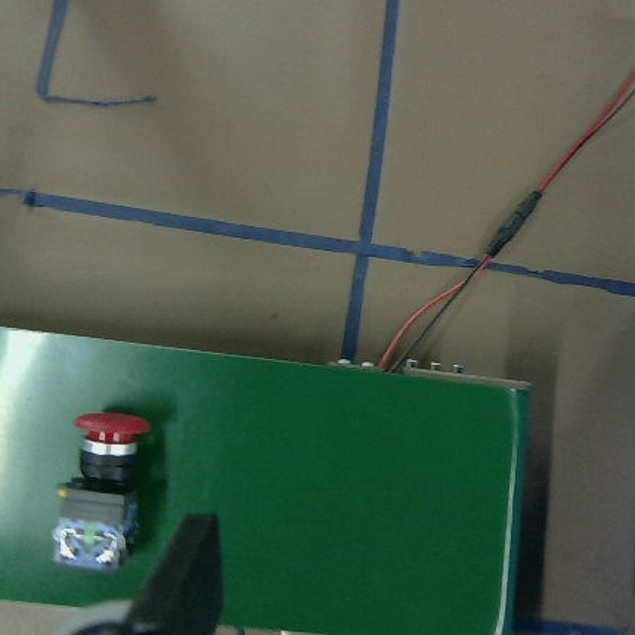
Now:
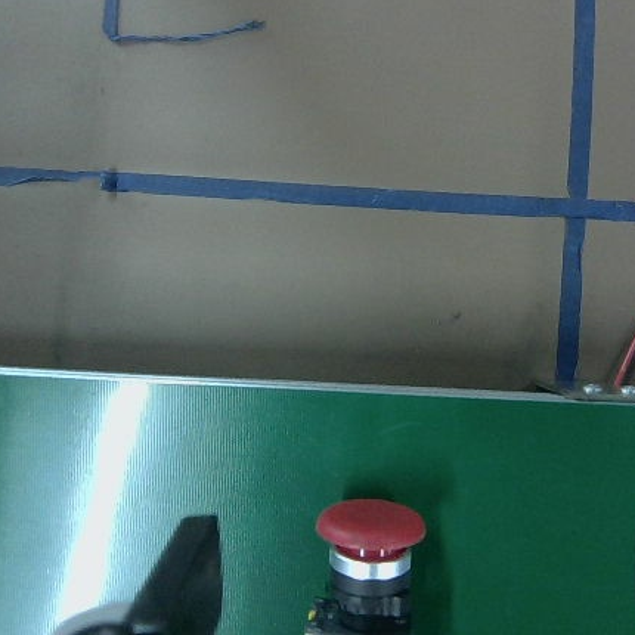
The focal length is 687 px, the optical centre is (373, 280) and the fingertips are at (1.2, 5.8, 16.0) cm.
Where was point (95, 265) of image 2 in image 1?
[10, 255]
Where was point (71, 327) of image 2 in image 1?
out of view
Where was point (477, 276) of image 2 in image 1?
[291, 289]
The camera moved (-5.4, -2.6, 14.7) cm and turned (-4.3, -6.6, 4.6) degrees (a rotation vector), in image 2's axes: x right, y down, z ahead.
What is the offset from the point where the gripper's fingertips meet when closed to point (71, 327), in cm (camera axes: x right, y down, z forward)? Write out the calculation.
Same point in image 1: out of view, so can't triangulate
Estimated depth ≈ 34.6 cm
Right of the camera = (x - centre x) × depth / focal length = (71 - 373) × 34.6 / 687 = -15.2 cm
Down from the camera = (y - centre y) × depth / focal length = (327 - 280) × 34.6 / 687 = 2.4 cm
From the fingertips = (right, down, depth) - fingertips = (-15.2, 2.4, 34.6) - (1.2, 5.8, 16.0) = (-16.4, -3.4, 18.6) cm
Between the fingers? no
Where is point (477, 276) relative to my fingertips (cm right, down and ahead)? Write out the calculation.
Same point in image 1: (291, 289)
Lens distortion: small
Without the rotation = (291, 289) rotated by (4.3, 6.6, -4.6) degrees = (369, 241)
Shift in x = 369 - 477 = -108 px
Pixels from centre = 369 - 373 = -4 px
Depth = (focal length × move right - pixels from centre × move ahead) / shift = (687 × (-5.4) - (-4) × 14.7) / (-108) = (-3709.8 - (-58.8)) / (-108) = -3651 / (-108) = 33.8 cm
Right of the camera = (x - centre x) × depth / focal length = (477 - 373) × 33.8 / 687 = 5.1 cm
Down from the camera = (y - centre y) × depth / focal length = (276 - 280) × 33.8 / 687 = -0.2 cm
From the fingertips = (right, down, depth) - fingertips = (5.1, -0.2, 33.8) - (1.2, 5.8, 16.0) = (3.9, -6.0, 17.8) cm
Between the fingers? no
